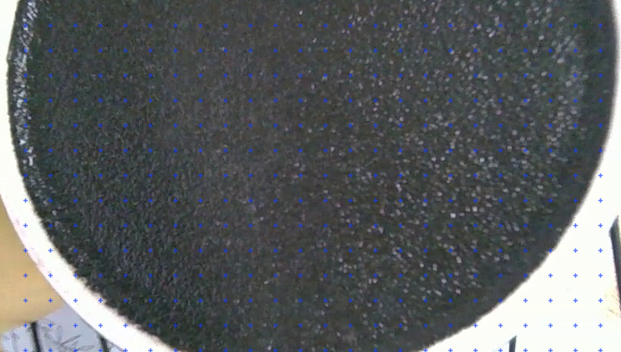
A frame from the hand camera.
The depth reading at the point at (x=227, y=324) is 6.2cm.
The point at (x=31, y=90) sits 6.9cm from the camera.
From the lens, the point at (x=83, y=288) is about 6.2cm away.
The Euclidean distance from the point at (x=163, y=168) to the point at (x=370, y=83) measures 3.2cm.
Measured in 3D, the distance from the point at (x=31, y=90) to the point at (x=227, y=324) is 4.6cm.
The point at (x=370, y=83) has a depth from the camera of 6.7cm.
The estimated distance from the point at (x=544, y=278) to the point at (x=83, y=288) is 6.1cm.
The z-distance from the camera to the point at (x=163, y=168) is 6.7cm.
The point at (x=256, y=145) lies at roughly 6.7cm from the camera.
